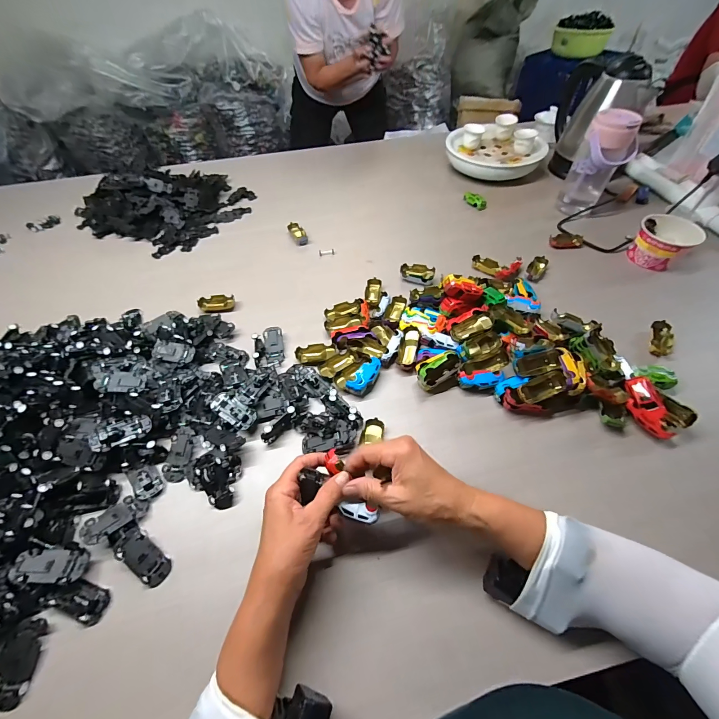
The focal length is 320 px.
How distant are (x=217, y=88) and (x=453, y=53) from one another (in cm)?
138.2

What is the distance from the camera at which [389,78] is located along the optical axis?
195.3cm

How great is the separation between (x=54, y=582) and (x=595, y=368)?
0.708 meters

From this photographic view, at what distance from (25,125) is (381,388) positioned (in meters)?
2.722

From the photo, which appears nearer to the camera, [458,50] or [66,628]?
[66,628]

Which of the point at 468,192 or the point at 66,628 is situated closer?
the point at 66,628

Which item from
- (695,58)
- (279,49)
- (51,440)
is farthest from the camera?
(279,49)

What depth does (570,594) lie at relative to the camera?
28.5 cm

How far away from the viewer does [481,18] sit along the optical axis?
1.813 m

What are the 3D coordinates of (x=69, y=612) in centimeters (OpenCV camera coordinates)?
(-30.4, 26.5, 33.9)

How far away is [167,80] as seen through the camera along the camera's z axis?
1.792 meters

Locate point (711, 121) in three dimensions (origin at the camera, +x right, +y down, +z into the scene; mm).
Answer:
(758, -513, 699)

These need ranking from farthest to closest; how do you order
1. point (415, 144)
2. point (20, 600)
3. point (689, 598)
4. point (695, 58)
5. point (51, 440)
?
point (695, 58), point (415, 144), point (51, 440), point (20, 600), point (689, 598)

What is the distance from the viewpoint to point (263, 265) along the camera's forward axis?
684 millimetres

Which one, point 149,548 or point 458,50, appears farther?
point 458,50

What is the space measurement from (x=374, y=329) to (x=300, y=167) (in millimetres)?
670

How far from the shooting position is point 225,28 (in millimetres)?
1654

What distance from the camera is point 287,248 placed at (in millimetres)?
701

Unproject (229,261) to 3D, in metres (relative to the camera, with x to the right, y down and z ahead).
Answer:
(-0.278, -0.211, 0.695)

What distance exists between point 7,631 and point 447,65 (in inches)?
107.45

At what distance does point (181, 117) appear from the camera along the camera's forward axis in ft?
6.115

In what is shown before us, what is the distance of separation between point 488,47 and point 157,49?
181.6 cm

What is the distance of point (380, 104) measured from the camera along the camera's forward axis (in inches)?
61.83
